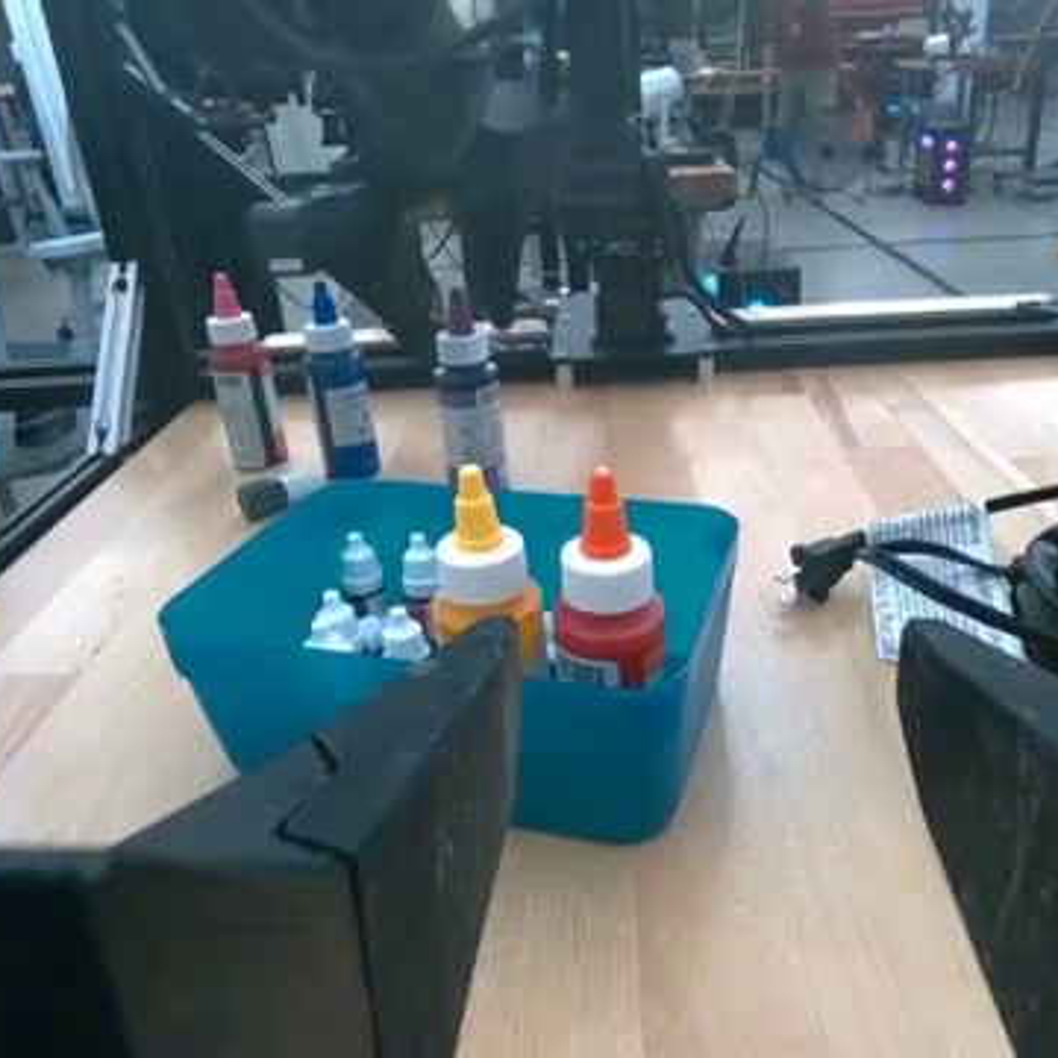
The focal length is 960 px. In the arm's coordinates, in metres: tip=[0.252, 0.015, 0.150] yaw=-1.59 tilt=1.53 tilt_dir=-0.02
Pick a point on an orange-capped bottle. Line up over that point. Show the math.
Orange-capped bottle: at (471, 574)
Where the gripper would land: below the picture
Offset right in the picture ≈ -0.058 m
Offset up in the picture ≈ 0.159 m
Picture right, in the arm's axes = (cos(yaw), sin(yaw)) = (cos(-1.59), sin(-1.59)) = (-0.019, -1.000)
Picture up, in the arm's axes = (-sin(yaw), cos(yaw)) = (1.000, -0.019)
Move = offset right * picture right + offset up * picture up = -0.058 * (-0.019, -1.000) + 0.159 * (1.000, -0.019) = (0.160, 0.055) m
New position = tip + move = (0.252, 0.015) + (0.160, 0.055) = (0.412, 0.070) m
Distance to move = sqrt(0.160^2 + 0.055^2) = 0.169 m
Lined up before the move (within 0.02 m)? 0.169 >= 0.02, so no
